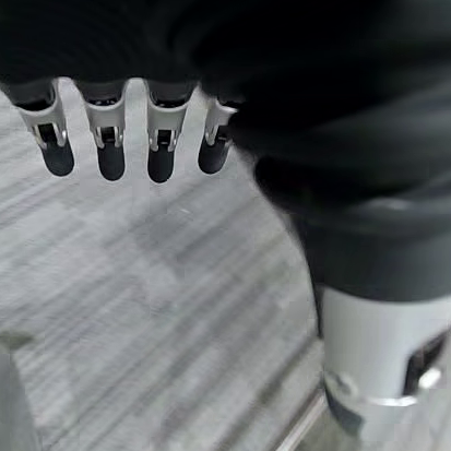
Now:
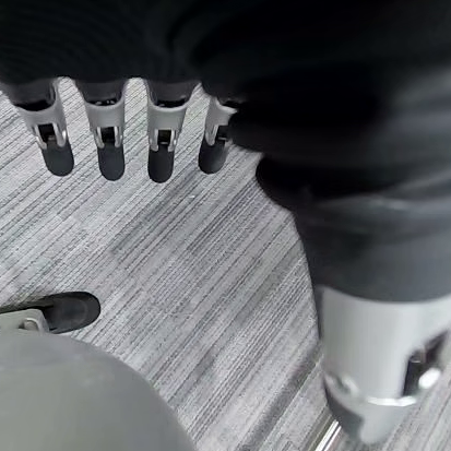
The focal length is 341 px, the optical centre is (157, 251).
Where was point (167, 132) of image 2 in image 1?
on the gripper
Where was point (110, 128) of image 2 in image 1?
on the gripper
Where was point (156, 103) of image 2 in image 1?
on the gripper
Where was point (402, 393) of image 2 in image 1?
on the gripper
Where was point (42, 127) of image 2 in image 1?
on the gripper
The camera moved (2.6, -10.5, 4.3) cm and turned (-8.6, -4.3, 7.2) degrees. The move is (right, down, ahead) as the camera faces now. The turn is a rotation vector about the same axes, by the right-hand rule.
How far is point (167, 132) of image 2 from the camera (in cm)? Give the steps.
In image 1: it moves with the camera, so can't triangulate
Estimated depth ≈ 14.5 cm
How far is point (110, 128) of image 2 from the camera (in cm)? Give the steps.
In image 1: it moves with the camera, so can't triangulate
Estimated depth ≈ 15.6 cm
